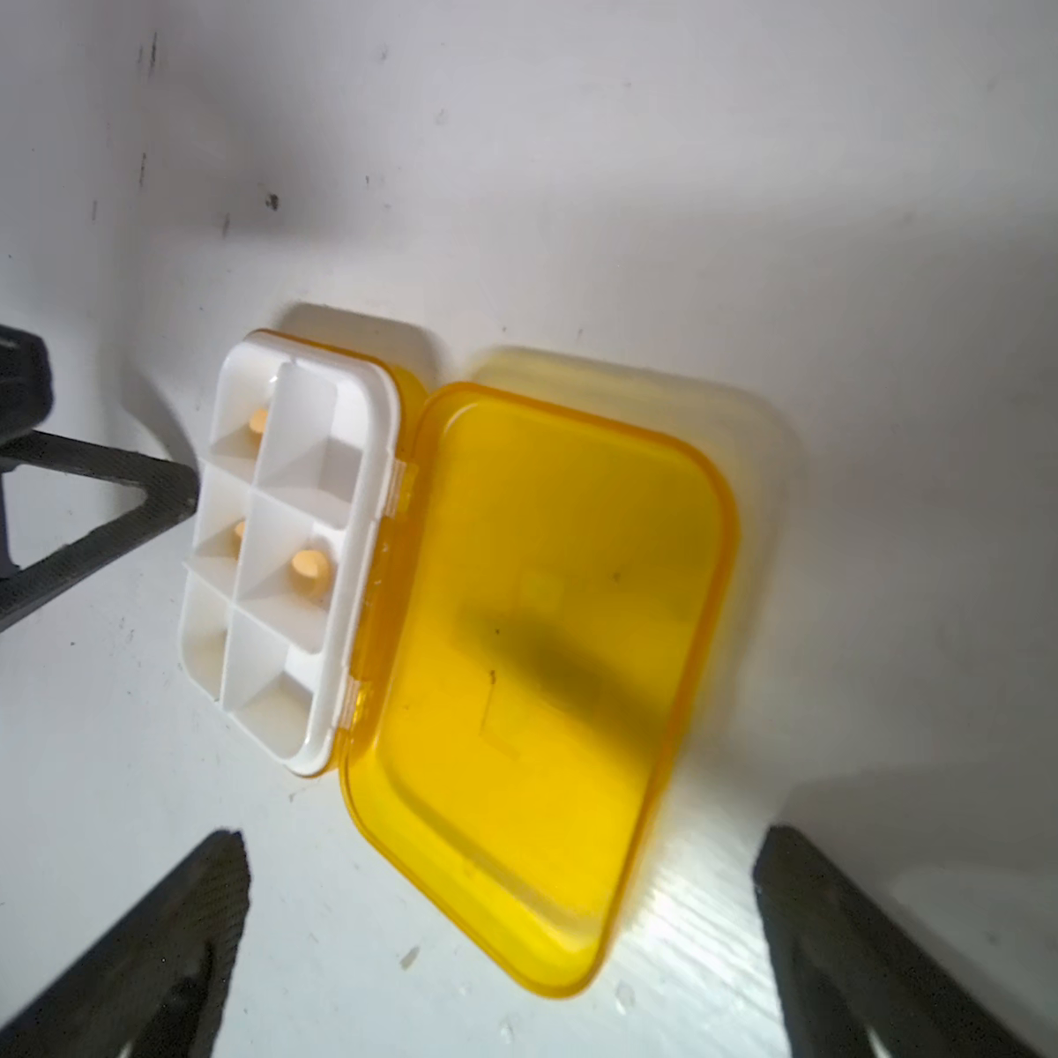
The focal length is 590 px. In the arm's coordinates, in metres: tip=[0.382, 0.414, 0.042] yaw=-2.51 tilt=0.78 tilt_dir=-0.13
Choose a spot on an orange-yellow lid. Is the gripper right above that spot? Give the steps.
Orange-yellow lid: pixel (542, 676)
Spot straight below the gripper: (585, 805)
Error right in the picture ≈ -0.008 m
Error up in the picture ≈ 0.022 m
Picture right, in the arm's axes = (cos(yaw), sin(yaw)) = (cos(-2.51), sin(-2.51)) = (-0.807, -0.590)
Picture up, in the arm's axes = (-sin(yaw), cos(yaw)) = (0.590, -0.807)
Move = error right × picture right + error up × picture up = -0.008 × (-0.807, -0.590) + 0.022 × (0.590, -0.807) = (0.019, -0.013) m
Goal = tip + move = (0.382, 0.414) + (0.019, -0.013) = (0.401, 0.401) m
Length of the move = √(0.019² + (-0.013)²) = 0.023 m
Lined up (within 0.02 m)? 0.023 ≥ 0.02, so no
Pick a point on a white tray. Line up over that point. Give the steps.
White tray: pixel (292, 550)
Spot straight below the gripper: (585, 805)
Error right in the picture ≈ -0.075 m
Error up in the picture ≈ 0.046 m
Picture right, in the arm's axes = (cos(yaw), sin(yaw)) = (cos(-2.51), sin(-2.51)) = (-0.807, -0.590)
Picture up, in the arm's axes = (-sin(yaw), cos(yaw)) = (0.590, -0.807)
Move = error right × picture right + error up × picture up = -0.075 × (-0.807, -0.590) + 0.046 × (0.590, -0.807) = (0.088, 0.007) m
Goal = tip + move = (0.382, 0.414) + (0.088, 0.007) = (0.470, 0.421) m
Length of the move = √(0.088² + 0.007²) = 0.088 m
Already lined up (within 0.02 m)? 0.088 ≥ 0.02, so no
